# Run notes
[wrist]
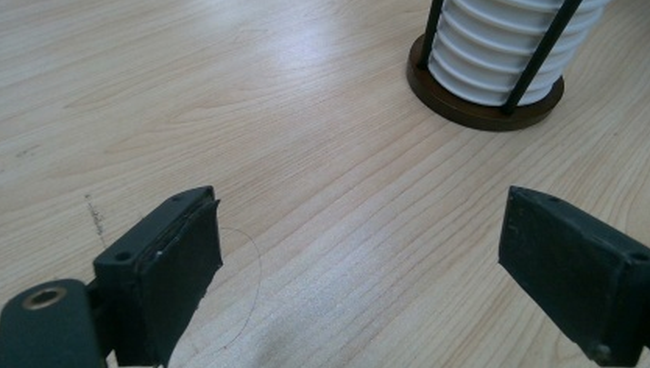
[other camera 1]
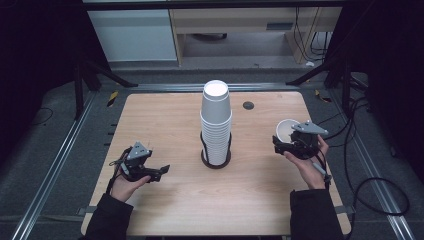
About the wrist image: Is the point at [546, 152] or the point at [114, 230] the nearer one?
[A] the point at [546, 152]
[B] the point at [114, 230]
[B]
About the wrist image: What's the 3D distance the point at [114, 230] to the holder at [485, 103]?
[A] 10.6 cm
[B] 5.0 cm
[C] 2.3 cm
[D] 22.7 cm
[D]
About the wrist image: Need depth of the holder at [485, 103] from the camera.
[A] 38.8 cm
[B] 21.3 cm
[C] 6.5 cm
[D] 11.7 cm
[B]
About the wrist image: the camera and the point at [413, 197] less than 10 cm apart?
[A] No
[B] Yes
[A]
